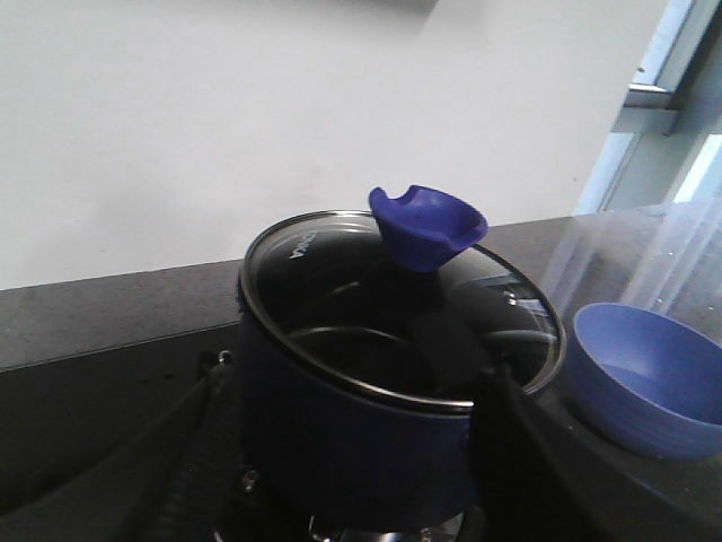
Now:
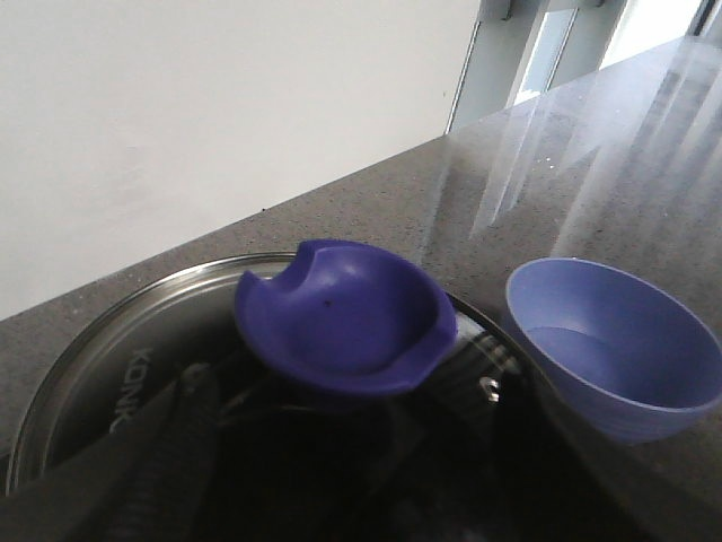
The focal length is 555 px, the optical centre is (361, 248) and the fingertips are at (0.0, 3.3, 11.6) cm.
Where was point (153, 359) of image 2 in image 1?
[319, 235]
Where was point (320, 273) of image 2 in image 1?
[414, 199]
